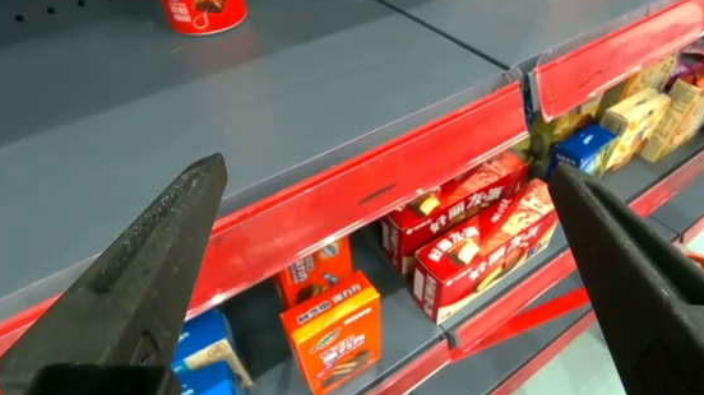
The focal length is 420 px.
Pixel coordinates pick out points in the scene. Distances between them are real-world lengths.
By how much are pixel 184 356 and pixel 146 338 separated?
0.417m

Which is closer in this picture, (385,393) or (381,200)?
(381,200)

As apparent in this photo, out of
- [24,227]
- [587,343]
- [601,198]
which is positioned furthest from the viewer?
[587,343]

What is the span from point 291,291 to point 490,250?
10.15 inches

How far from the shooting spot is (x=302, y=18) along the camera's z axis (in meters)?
0.356

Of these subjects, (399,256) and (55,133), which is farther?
(399,256)

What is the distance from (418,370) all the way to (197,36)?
482 mm

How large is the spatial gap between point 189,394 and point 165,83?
0.302 metres

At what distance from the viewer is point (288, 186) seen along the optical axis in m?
0.230

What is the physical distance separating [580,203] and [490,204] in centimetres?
56.4

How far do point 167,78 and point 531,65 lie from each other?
0.258m

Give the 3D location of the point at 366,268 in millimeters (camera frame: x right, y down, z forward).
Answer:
(21, 109, 649)

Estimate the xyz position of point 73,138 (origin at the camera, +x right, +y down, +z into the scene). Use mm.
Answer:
(-176, -37, 265)

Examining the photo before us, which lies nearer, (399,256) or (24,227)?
(24,227)

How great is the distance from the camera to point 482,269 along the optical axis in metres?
0.559

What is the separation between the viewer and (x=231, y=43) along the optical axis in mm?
333

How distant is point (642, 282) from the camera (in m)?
0.084

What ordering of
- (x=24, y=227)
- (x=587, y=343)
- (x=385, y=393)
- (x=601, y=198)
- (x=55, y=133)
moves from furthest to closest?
(x=587, y=343)
(x=385, y=393)
(x=55, y=133)
(x=24, y=227)
(x=601, y=198)

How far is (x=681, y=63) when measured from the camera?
28.34 inches

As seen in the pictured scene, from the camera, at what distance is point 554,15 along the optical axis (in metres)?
0.331

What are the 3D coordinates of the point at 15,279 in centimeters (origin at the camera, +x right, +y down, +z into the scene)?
(-15.2, 3.7, 19.1)

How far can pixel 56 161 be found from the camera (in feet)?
0.824

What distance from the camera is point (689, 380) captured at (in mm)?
72
